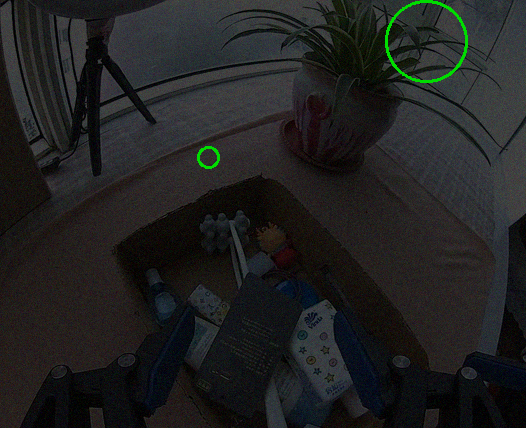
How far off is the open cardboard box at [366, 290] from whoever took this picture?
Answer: 20.5 cm
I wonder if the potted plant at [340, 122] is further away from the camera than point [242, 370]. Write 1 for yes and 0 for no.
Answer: 1
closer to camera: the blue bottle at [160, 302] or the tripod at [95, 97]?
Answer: The blue bottle
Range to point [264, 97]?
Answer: 51.4 cm
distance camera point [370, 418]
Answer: 16.7 cm
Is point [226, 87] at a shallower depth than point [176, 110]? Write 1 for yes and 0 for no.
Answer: 0
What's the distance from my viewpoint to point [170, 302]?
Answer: 19.8 cm
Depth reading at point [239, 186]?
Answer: 24.2 cm
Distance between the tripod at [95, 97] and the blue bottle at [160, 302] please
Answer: 28.0 cm
